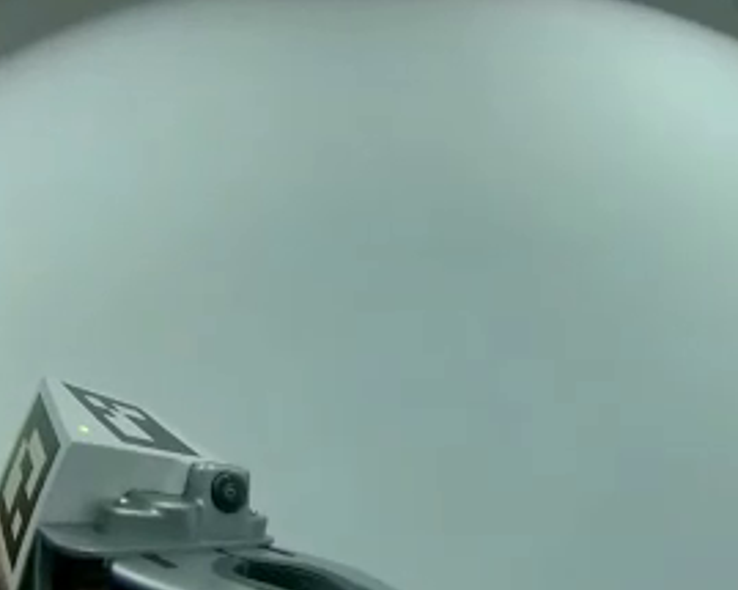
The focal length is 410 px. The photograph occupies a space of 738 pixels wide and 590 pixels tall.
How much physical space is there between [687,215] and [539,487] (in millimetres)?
811

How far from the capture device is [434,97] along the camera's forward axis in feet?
3.146

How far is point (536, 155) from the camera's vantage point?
3.011 feet

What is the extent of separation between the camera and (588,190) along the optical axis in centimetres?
89.4

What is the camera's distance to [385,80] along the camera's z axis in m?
0.969

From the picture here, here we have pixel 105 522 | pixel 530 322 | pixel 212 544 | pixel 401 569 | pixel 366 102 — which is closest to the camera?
pixel 105 522

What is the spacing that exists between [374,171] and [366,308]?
0.958 ft

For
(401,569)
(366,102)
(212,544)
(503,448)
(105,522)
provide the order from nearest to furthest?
(105,522)
(212,544)
(401,569)
(503,448)
(366,102)

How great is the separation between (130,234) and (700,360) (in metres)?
1.243

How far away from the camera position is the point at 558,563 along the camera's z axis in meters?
0.597

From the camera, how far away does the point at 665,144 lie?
3.209 ft

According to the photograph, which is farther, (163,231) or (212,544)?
(163,231)

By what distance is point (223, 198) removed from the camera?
0.851 m

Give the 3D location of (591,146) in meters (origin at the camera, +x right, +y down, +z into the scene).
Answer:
(0.508, -0.392, 0.943)

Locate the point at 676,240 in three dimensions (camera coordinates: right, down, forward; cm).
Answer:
(72.8, -18.6, 86.9)

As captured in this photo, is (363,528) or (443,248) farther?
(443,248)

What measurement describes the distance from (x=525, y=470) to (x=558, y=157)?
712 mm

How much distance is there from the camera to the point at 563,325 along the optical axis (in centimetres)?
77.2

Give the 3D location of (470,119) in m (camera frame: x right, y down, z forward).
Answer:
(0.208, -0.403, 0.941)

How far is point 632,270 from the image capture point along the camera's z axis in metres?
0.827

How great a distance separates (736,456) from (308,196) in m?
1.124

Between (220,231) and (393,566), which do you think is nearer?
(393,566)

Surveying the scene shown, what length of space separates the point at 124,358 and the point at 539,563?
856 millimetres
